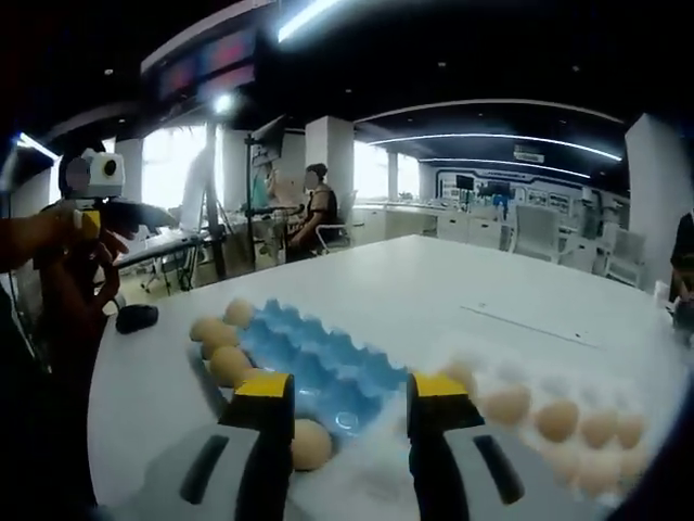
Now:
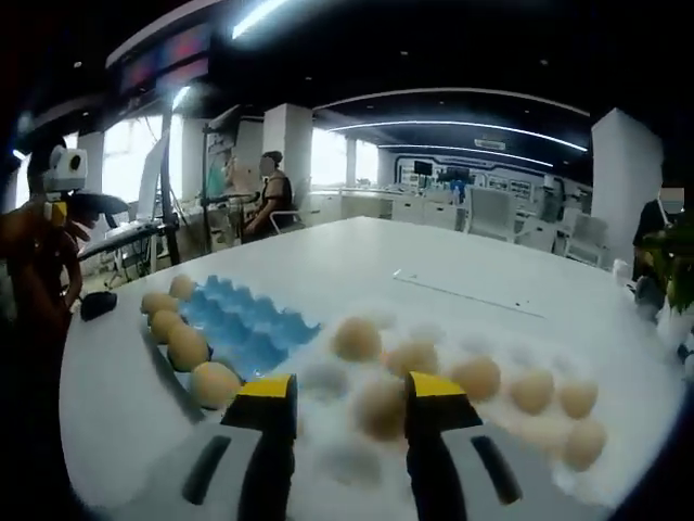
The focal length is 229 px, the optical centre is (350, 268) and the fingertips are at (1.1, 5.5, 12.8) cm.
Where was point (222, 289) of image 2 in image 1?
[271, 309]
